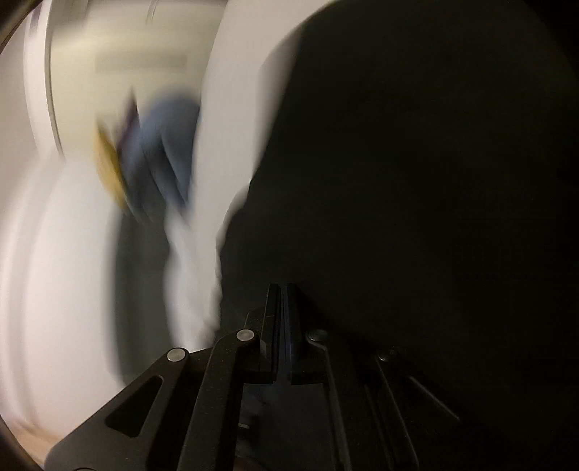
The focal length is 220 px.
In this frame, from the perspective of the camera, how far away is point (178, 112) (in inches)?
32.54

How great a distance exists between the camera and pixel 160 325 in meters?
1.306

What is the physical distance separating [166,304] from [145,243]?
0.516 metres

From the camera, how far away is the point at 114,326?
3.726 feet

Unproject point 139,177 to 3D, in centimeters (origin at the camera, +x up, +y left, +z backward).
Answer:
(23.6, 61.7, -73.6)

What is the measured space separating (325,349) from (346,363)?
0.036 feet

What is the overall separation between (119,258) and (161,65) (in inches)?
66.91

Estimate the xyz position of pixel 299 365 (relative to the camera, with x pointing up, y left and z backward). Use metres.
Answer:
(-0.044, -0.003, -0.065)

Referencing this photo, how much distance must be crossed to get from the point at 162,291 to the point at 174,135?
46.44 inches

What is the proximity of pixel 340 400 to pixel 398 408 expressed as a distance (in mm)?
19

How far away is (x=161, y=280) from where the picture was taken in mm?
1448

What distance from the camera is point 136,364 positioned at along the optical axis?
1089 millimetres

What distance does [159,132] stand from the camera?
64.8 cm

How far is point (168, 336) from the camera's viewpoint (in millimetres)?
1289

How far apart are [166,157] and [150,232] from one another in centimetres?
108.7

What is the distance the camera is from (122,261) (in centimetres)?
136.3

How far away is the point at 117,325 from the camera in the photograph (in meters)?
1.152

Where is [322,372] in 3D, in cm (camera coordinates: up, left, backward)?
(-4.6, -1.1, -6.3)
